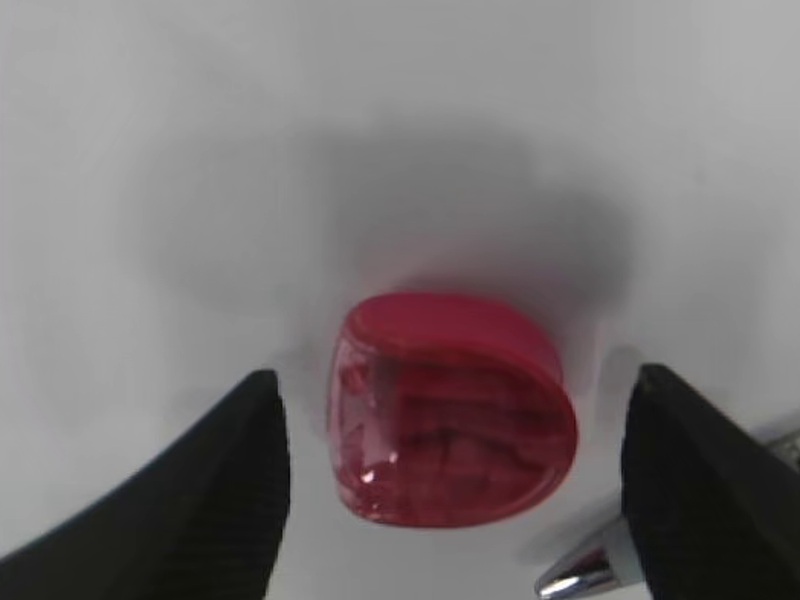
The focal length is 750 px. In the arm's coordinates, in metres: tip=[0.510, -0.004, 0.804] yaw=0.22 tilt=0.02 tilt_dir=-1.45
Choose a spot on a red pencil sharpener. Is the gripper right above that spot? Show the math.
Red pencil sharpener: pixel (449, 408)
Spot straight below the gripper: (452, 389)
Gap right in the image ≈ 0.000 m
Gap up in the image ≈ -0.002 m
Image right, in the arm's axes = (cos(yaw), sin(yaw)) = (cos(0.22), sin(0.22)) = (0.976, 0.218)
Image up, in the arm's axes = (-sin(yaw), cos(yaw)) = (-0.218, 0.976)
Move = gap right * image right + gap up * image up = 0.000 * (0.976, 0.218) + (-0.002) * (-0.218, 0.976) = (0.000, -0.002) m
Goal = tip + move = (0.510, -0.004) + (0.000, -0.002) = (0.510, -0.006) m
Length of the move = sqrt(0.000^2 + (-0.002)^2) = 0.002 m
Lined up (within 0.02 m)? 0.002 < 0.02, so yes
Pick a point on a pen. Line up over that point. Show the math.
Pen: pixel (579, 570)
Spot straight below the gripper: (452, 389)
Gap right in the image ≈ 0.025 m
Gap up in the image ≈ -0.045 m
Image right, in the arm's axes = (cos(yaw), sin(yaw)) = (cos(0.22), sin(0.22)) = (0.976, 0.218)
Image up, in the arm's axes = (-sin(yaw), cos(yaw)) = (-0.218, 0.976)
Move = gap right * image right + gap up * image up = 0.025 * (0.976, 0.218) + (-0.045) * (-0.218, 0.976) = (0.034, -0.038) m
Goal = tip + move = (0.510, -0.004) + (0.034, -0.038) = (0.544, -0.042) m
Length of the move = sqrt(0.034^2 + (-0.038)^2) = 0.051 m
Lined up before the move (within 0.02 m)? 0.051 >= 0.02, so no
